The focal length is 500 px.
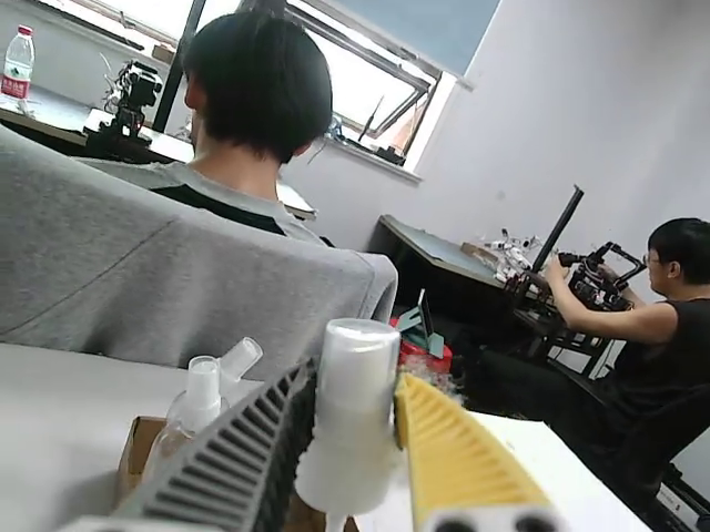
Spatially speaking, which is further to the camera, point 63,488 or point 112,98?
point 112,98

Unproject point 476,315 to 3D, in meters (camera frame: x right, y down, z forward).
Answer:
(0.588, 0.236, 2.447)

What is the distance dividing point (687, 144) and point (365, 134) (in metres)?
1.968

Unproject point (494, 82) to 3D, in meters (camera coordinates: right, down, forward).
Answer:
(0.687, -0.918, 2.500)

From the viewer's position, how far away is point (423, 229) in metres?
2.694

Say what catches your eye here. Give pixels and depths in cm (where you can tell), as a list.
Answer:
- red-labelled water bottle [17, 65]
- dark desk [433, 278]: 234.7 cm
- bright window [366, 90]

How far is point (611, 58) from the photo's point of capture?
2653 mm

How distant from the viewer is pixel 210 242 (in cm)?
48.5

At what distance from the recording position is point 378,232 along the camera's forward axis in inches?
103.18

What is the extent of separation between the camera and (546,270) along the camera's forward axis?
6.710 feet

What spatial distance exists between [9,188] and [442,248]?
2.143 m

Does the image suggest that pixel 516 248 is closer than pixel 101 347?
No

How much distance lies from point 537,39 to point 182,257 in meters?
2.524

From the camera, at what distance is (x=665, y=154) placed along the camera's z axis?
2.959 metres

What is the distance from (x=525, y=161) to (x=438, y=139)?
54.7cm

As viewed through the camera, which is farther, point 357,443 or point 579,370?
point 579,370

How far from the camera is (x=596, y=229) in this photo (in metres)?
3.037

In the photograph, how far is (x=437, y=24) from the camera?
88.44 inches
